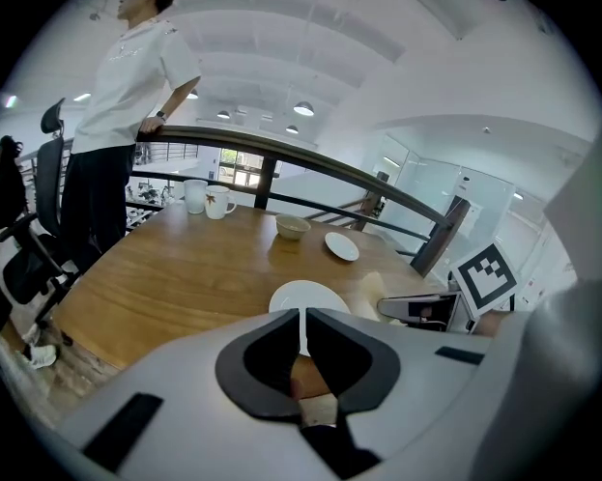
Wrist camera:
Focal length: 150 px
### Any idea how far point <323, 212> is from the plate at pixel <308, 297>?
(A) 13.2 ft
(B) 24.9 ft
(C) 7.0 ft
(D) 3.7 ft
(C)

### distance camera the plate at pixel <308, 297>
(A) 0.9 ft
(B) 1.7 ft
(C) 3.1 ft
(A)

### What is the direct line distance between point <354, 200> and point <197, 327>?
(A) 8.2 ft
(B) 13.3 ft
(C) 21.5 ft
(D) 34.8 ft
(A)

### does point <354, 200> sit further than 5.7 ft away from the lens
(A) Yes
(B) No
(A)

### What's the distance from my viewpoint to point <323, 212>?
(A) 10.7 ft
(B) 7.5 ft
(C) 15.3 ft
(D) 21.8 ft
(B)

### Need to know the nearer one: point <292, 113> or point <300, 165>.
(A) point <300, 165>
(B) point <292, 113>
(A)

